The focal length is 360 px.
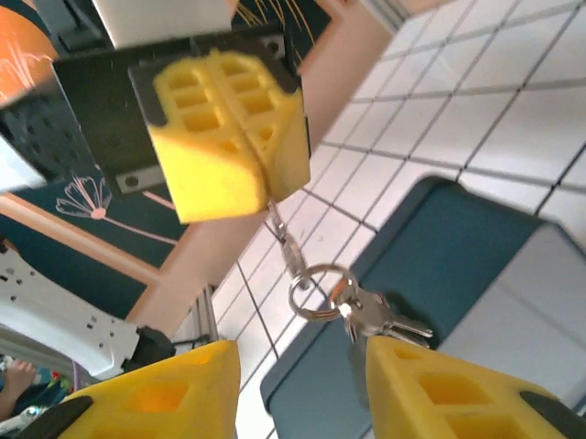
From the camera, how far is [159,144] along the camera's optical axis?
0.348 feet

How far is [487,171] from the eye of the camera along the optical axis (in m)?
0.343

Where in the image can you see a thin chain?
(286, 241)

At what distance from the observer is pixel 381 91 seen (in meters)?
0.634

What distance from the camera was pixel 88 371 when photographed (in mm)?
454

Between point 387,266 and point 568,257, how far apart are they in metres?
0.078

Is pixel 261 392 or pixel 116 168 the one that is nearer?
pixel 116 168

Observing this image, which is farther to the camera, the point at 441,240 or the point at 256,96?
the point at 441,240

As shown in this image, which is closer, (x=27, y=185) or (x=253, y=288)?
(x=27, y=185)

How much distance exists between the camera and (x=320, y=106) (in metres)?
0.782

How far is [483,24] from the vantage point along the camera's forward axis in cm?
48.7

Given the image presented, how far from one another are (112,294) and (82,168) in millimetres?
627

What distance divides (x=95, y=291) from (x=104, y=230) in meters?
0.141

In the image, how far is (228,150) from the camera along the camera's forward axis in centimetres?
10.3

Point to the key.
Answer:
[388, 323]

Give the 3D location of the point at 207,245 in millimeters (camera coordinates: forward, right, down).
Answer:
(796, -188, 49)

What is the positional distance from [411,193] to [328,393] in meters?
0.115

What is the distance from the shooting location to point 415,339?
0.493 ft

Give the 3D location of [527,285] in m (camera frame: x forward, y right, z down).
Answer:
(0.149, 0.098, 0.026)
